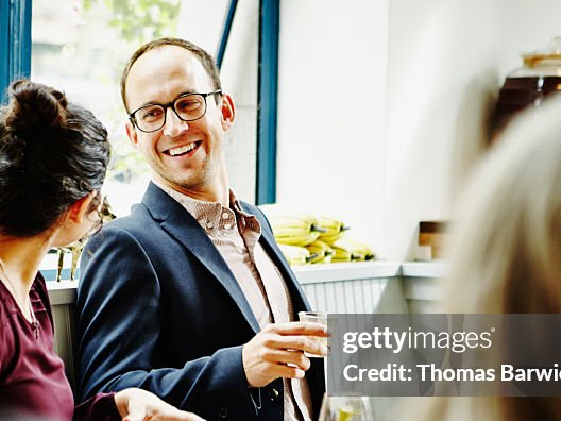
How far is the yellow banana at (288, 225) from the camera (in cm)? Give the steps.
Opposite edges: (259, 207), (314, 220)
Real size ≈ 17.8 cm
Apparent size = √((314 - 259)² + (220 - 207)²) = 57 px
Focal length ≈ 1090 px
Distance from the camera = focal length × real size / apparent size = 1090 × 17.8 / 57 = 340.4 cm
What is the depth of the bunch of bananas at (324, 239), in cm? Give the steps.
Opposite edges: (272, 231), (375, 255)
Real size ≈ 33.5 cm
Apparent size = √((375 - 272)² + (255 - 231)²) = 106 px
Distance from the camera = focal length × real size / apparent size = 1090 × 33.5 / 106 = 344.5 cm
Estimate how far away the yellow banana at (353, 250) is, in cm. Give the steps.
Opposite edges: (332, 255), (375, 255)
Real size ≈ 14.2 cm
Apparent size = 375 - 332 = 43 px
Distance from the camera = focal length × real size / apparent size = 1090 × 14.2 / 43 = 360.0 cm
